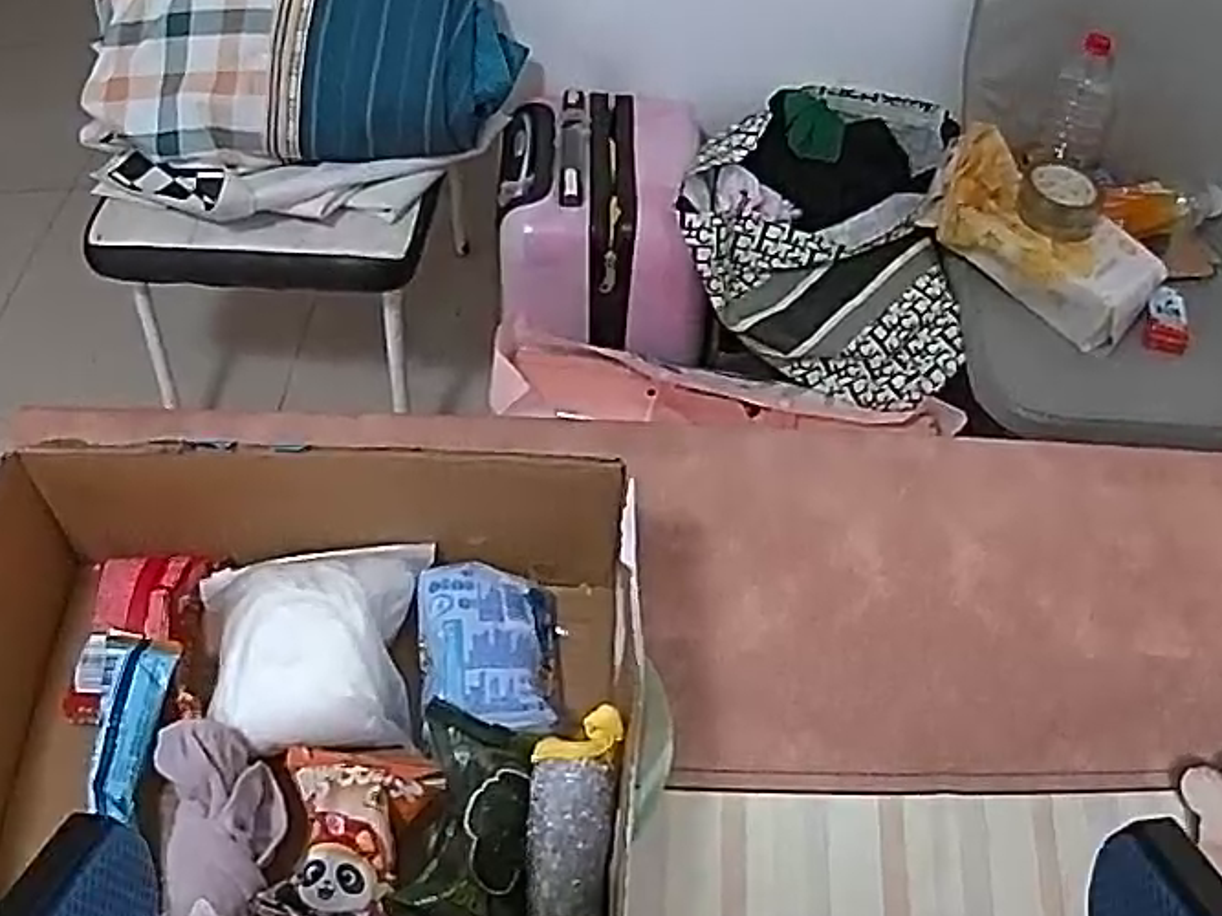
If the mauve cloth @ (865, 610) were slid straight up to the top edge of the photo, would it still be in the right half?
yes
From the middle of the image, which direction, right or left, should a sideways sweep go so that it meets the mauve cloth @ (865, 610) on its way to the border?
right
